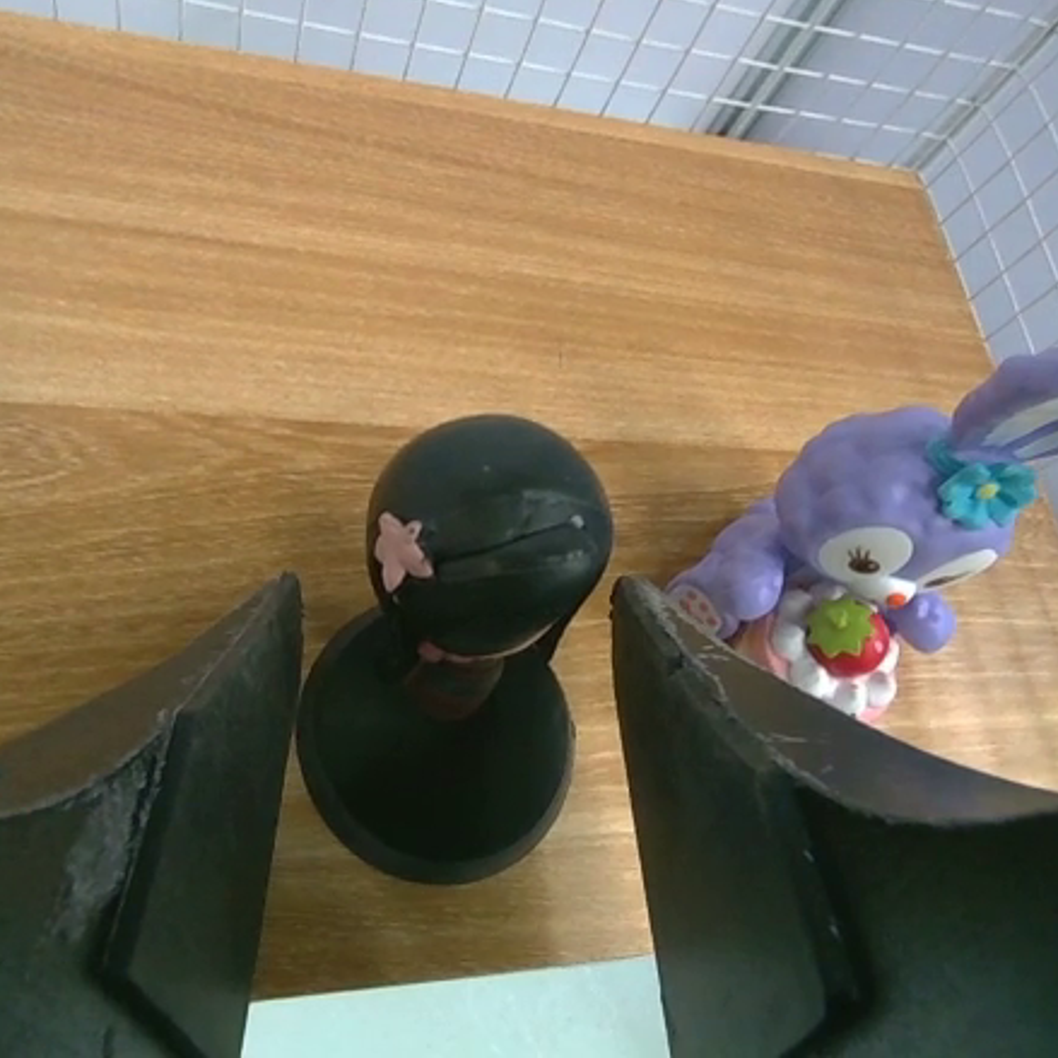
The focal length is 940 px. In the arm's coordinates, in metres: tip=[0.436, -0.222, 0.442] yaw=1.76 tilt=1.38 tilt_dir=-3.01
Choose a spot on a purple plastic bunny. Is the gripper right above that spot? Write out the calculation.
Purple plastic bunny: pixel (897, 504)
Going straight down, the gripper lands at: (451, 598)
Error right in the picture ≈ 0.061 m
Error up in the picture ≈ 0.008 m
Picture right, in the arm's axes = (cos(yaw), sin(yaw)) = (cos(1.76), sin(1.76)) = (-0.188, 0.982)
Picture up, in the arm's axes = (-sin(yaw), cos(yaw)) = (-0.982, -0.188)
Move = error right · picture right + error up · picture up = 0.061 · (-0.188, 0.982) + 0.008 · (-0.982, -0.188) = (-0.019, 0.058) m
New position = tip + move = (0.436, -0.222) + (-0.019, 0.058) = (0.417, -0.164) m
Distance to move = √((-0.019)² + 0.058²) = 0.061 m
Lined up (within 0.02 m)? 0.061 ≥ 0.02, so no
